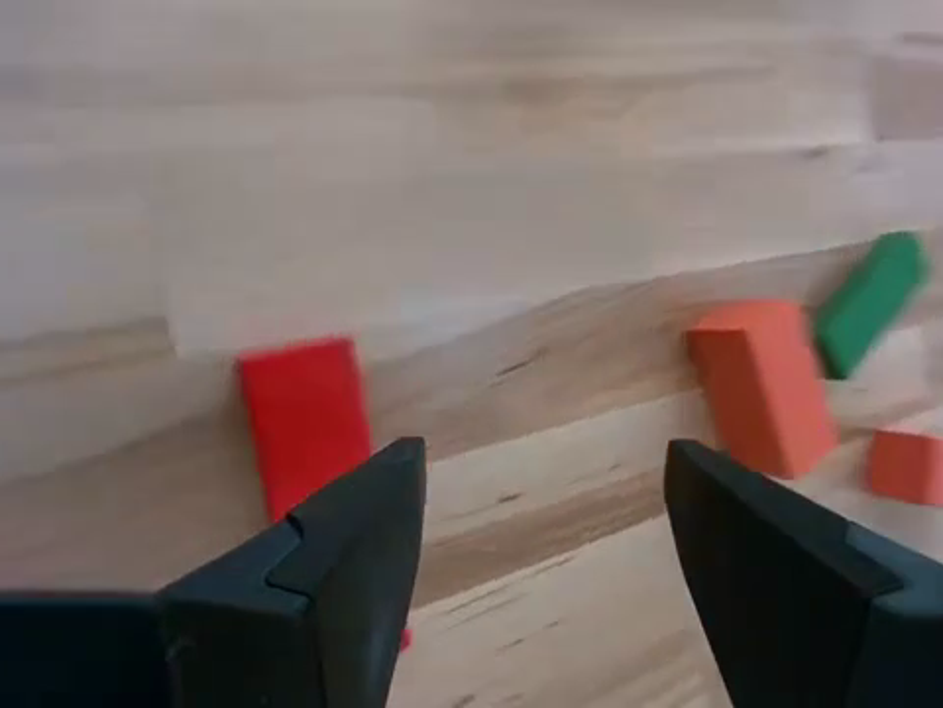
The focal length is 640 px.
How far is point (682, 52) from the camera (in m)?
0.23
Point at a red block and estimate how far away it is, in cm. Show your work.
Pixel: (301, 380)
Endpoints: (253, 439), (365, 416)
Size in pixels = sqrt((365 - 253)^2 + (439 - 416)^2) = 114 px
Actual size ≈ 2.9 cm
Depth = focal length * actual size / size in pixels = 640 * 2.9 / 114 = 16.3 cm
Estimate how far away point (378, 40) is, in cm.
18.1
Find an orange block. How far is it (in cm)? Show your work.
Pixel: (751, 347)
Endpoints: (738, 303), (788, 476)
Size in pixels = sqrt((788 - 738)^2 + (476 - 303)^2) = 180 px
Actual size ≈ 6.5 cm
Depth = focal length * actual size / size in pixels = 640 * 6.5 / 180 = 23.1 cm
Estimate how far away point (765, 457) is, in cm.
23.3
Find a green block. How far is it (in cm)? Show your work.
Pixel: (859, 313)
Endpoints: (845, 284), (892, 322)
Size in pixels = sqrt((892 - 845)^2 + (322 - 284)^2) = 60 px
Actual size ≈ 2.6 cm
Depth = focal length * actual size / size in pixels = 640 * 2.6 / 60 = 27.7 cm
